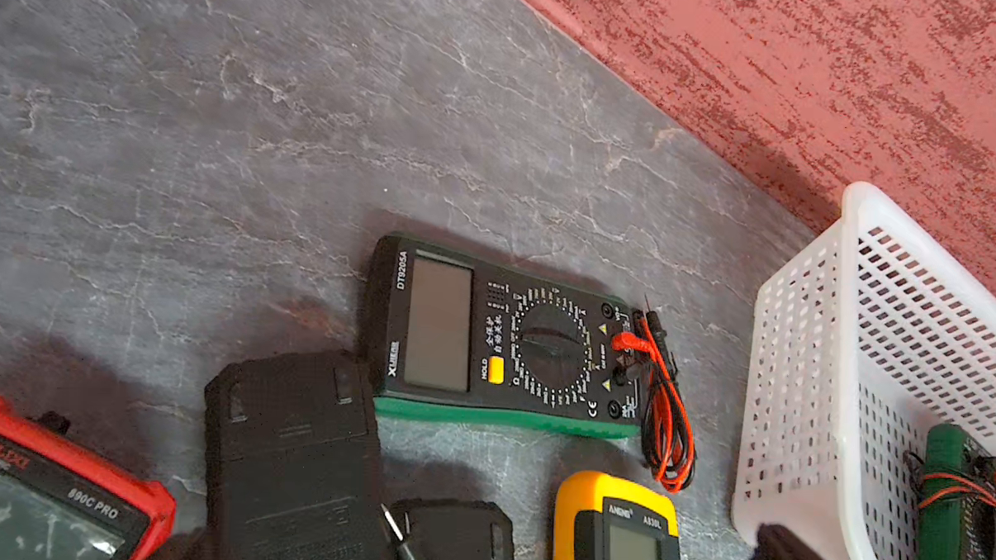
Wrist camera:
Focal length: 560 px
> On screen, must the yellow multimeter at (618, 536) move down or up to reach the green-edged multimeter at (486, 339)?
Up
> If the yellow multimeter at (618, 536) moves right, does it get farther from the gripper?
Yes
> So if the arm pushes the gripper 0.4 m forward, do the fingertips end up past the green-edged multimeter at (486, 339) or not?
Yes
